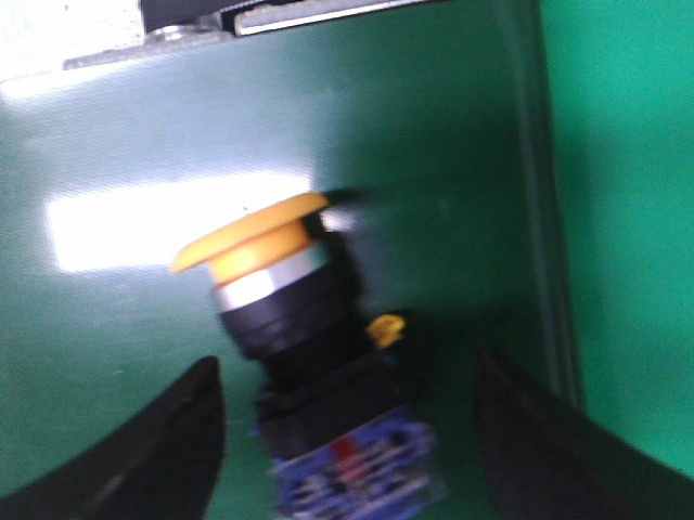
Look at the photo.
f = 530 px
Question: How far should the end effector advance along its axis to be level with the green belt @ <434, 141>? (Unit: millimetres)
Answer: 49 mm.

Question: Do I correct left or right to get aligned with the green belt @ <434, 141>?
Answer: Right, no doubt.

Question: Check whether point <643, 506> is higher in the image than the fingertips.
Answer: No.

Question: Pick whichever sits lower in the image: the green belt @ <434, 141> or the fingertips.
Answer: In the image, the fingertips appear lower than the green belt @ <434, 141>.

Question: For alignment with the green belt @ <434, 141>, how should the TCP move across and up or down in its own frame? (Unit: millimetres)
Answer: You'd move 22 mm to the right and 47 mm up.

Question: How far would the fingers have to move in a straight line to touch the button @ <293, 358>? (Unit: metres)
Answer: Distance is 0.021 m.

